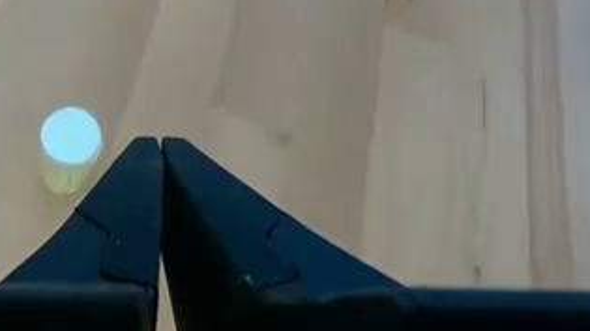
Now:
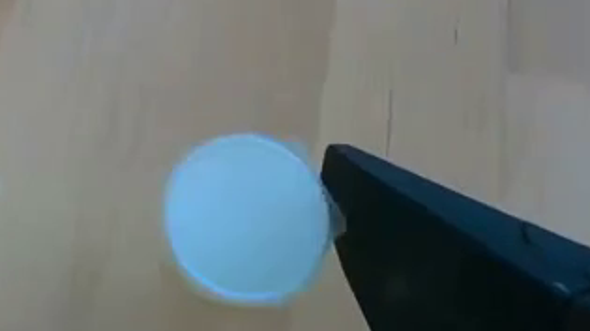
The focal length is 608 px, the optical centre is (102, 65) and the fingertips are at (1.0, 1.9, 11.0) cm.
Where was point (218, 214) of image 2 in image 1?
[60, 129]
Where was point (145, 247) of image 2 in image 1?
[28, 160]
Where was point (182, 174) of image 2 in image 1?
[47, 124]
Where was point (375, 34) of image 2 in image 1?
[156, 80]
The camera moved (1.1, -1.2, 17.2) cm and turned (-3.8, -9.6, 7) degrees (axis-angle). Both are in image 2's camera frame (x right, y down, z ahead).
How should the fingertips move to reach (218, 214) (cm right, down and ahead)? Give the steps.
In image 1: (60, 129)
Lens distortion: small
Without the rotation = (60, 129) rotated by (3.8, 9.6, -7) degrees = (168, 87)
Disparity in y = 87 - 214 = -127 px
Pixels from centre = 87 - 65 = 22 px
Depth = (focal length * move down - pixels from centre * move ahead) / disparity = (608 * (-1.2) - 22 * 17.2) / (-127) = (-729.6 - 378.4) / (-127) = -1108 / (-127) = 8.7 cm
Right of the camera = (x - centre x) * depth / focal length = (218 - 102) * 8.7 / 608 = 1.7 cm
Down from the camera = (y - centre y) * depth / focal length = (214 - 65) * 8.7 / 608 = 2.1 cm
Offset = (right, down, depth) - fingertips = (1.7, 2.1, 8.7) - (1.0, 1.9, 11.0) = (0.7, 0.2, -2.3) cm
Between the fingers? yes
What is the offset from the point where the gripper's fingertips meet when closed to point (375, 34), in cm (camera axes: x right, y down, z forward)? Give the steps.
In image 1: (156, 80)
Lens distortion: small
Without the rotation = (156, 80) rotated by (3.8, 9.6, -7) degrees = (260, 26)
Disparity in x = 260 - 375 = -115 px
Pixels from centre = 260 - 102 = 158 px
Depth = (focal length * move right - pixels from centre * move ahead) / disparity = (608 * 1.1 - 158 * 17.2) / (-115) = (668.8 - 2717.6) / (-115) = -2048.8 / (-115) = 17.8 cm
Right of the camera = (x - centre x) * depth / focal length = (375 - 102) * 17.8 / 608 = 8.0 cm
Down from the camera = (y - centre y) * depth / focal length = (34 - 65) * 17.8 / 608 = -0.9 cm
Offset = (right, down, depth) - fingertips = (8.0, -0.9, 17.8) - (1.0, 1.9, 11.0) = (7.0, -2.8, 6.8) cm
Between the fingers? no
